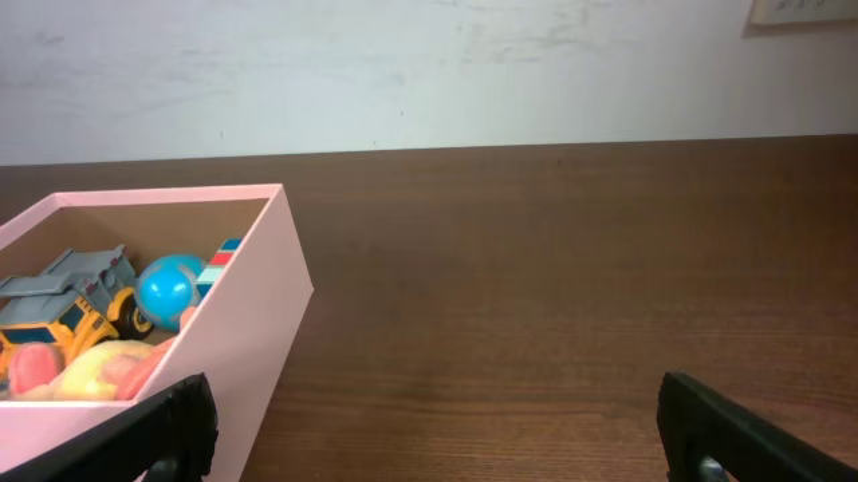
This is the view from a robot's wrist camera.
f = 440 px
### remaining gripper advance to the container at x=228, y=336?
12.4 centimetres or so.

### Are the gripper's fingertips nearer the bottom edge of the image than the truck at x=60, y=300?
Yes.

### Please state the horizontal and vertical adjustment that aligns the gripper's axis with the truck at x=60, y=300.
The sideways and vertical offset from the gripper's axis to the truck at x=60, y=300 is 23.9 centimetres left and 8.2 centimetres down.

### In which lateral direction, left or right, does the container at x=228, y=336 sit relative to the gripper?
Confirmed: left.

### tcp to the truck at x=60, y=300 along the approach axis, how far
Approximately 16.6 centimetres.

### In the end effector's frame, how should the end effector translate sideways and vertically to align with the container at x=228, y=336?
It's 11.0 centimetres left and 7.8 centimetres down in the gripper's frame.

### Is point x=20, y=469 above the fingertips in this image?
No.

